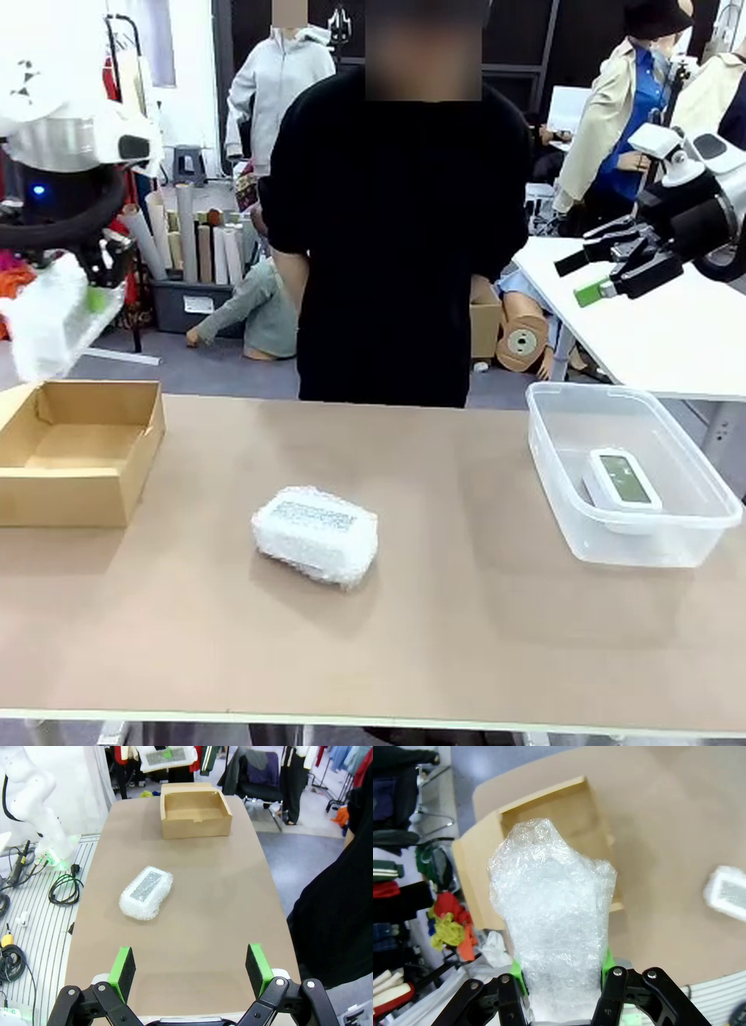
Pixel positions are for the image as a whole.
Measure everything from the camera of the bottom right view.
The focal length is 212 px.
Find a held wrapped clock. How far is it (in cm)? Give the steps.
Pixel: (553, 927)
Endpoints: (505, 925), (608, 916)
Span in pixels = sqrt((608 - 505)^2 + (925 - 916)^2) = 103 px
Actual span ≈ 5.7 cm
Distance from the camera = focal length * actual span / span in pixels = 212 * 5.7 / 103 = 11.7 cm
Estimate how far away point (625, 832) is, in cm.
41.1
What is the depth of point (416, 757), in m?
1.290
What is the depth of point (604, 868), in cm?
11.6
